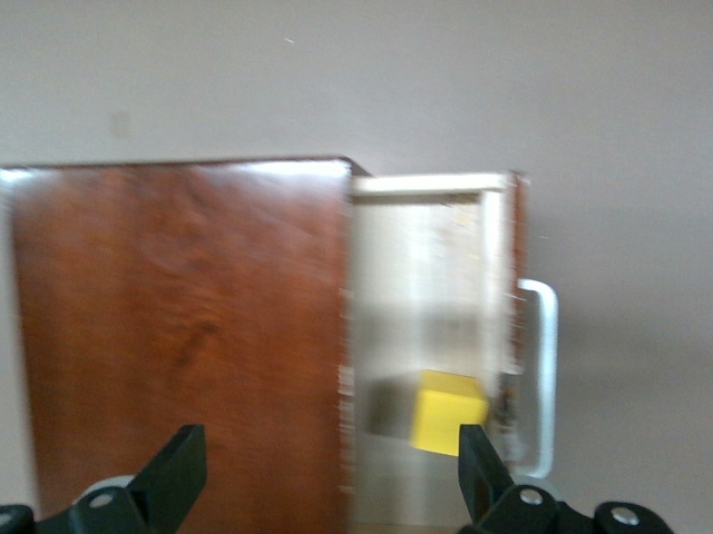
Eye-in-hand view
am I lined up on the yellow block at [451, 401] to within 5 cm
no

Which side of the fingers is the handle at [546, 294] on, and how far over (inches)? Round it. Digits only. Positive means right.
8

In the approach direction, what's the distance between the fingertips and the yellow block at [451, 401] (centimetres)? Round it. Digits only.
16

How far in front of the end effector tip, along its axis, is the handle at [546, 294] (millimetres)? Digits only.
304

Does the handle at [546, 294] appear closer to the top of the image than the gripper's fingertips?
yes

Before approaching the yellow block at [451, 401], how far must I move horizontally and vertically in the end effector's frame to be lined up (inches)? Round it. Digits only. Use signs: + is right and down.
[3, 2]

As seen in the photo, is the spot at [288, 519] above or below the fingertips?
below

